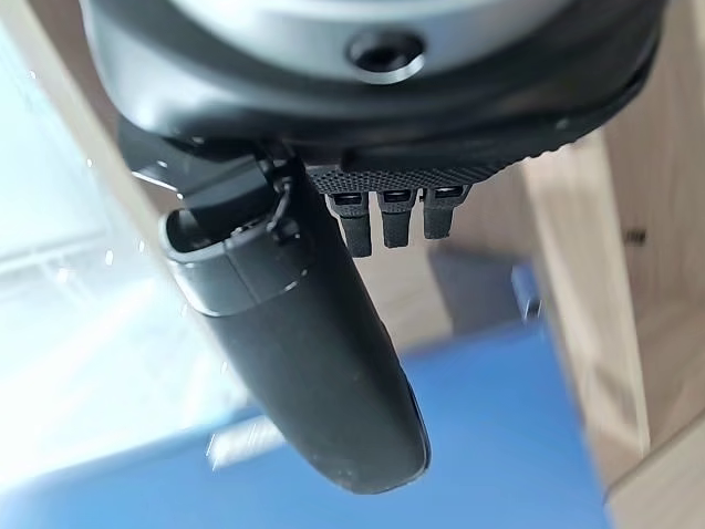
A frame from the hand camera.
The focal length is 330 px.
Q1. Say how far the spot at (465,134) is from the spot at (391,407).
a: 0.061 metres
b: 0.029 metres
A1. a: 0.061 metres

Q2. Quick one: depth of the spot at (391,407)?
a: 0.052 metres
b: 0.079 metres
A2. b: 0.079 metres

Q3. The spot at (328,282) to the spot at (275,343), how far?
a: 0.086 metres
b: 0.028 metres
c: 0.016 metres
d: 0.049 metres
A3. c: 0.016 metres

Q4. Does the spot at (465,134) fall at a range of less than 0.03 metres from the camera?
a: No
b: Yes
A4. a: No

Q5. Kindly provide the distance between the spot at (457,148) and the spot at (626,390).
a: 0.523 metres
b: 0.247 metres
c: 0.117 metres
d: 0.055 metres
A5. a: 0.523 metres

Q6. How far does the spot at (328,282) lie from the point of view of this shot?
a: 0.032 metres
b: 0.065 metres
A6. b: 0.065 metres

